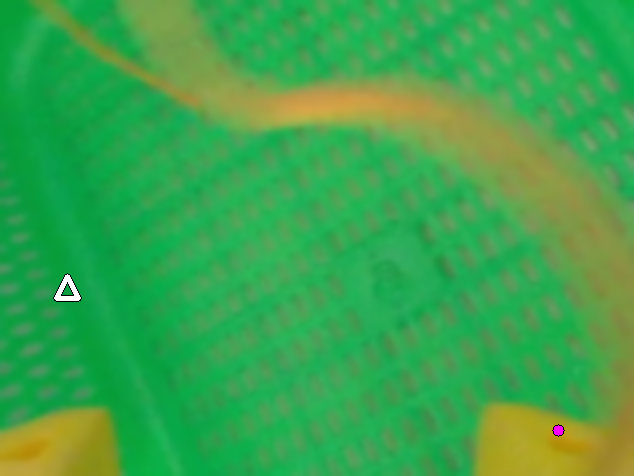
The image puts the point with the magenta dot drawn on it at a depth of 8.6 cm.
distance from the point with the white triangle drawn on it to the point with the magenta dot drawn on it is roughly 20.7 cm
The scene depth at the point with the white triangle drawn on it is 26.1 cm.
